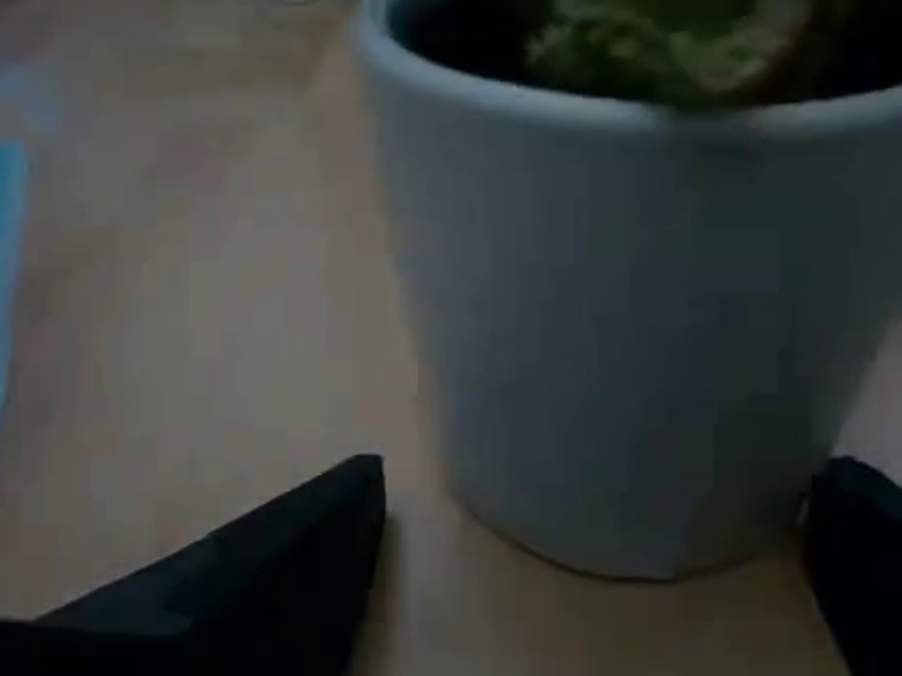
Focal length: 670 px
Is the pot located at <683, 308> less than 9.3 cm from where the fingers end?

Yes

